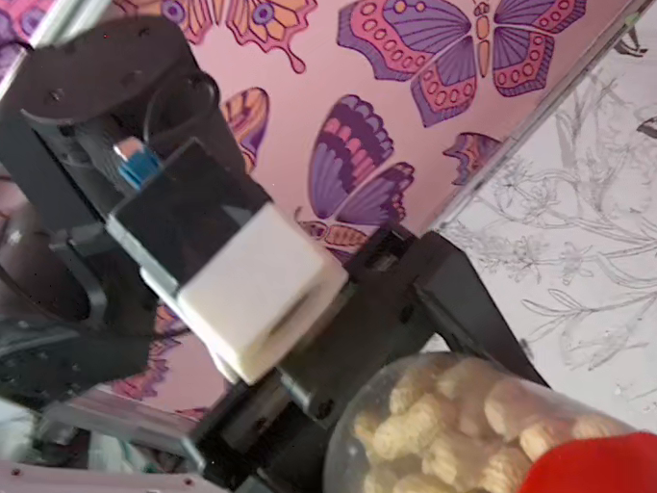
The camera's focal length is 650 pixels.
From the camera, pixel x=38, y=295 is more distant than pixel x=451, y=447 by 132 millimeters.
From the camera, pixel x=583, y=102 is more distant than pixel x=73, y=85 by 374 millimeters.
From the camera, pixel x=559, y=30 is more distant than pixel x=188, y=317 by 514 millimeters.
